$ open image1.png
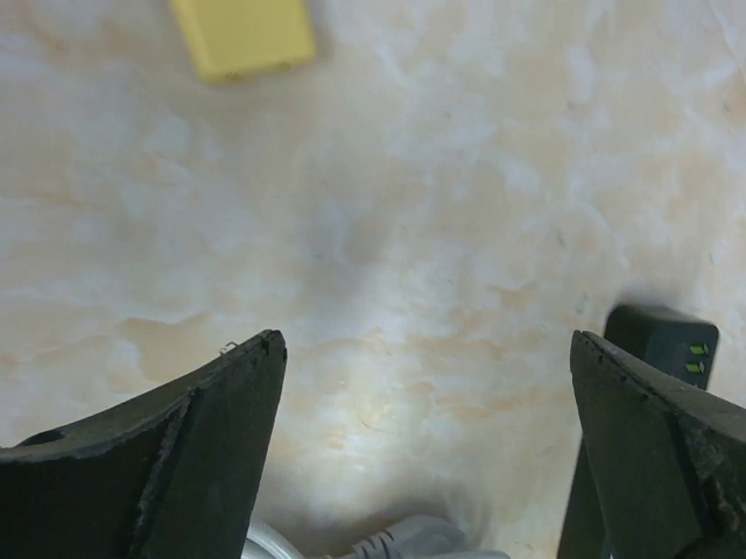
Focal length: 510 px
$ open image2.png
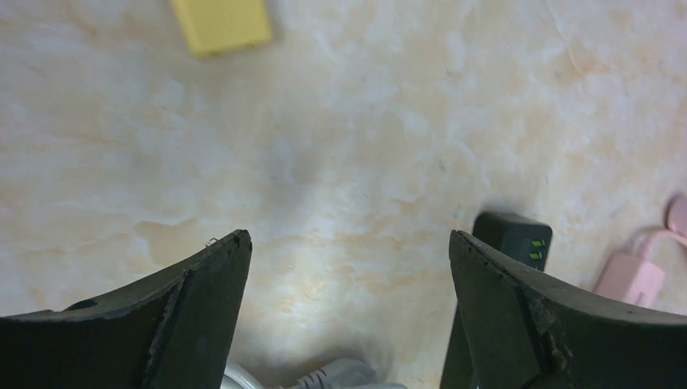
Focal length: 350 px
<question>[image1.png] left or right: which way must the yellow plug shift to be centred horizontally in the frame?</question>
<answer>right</answer>
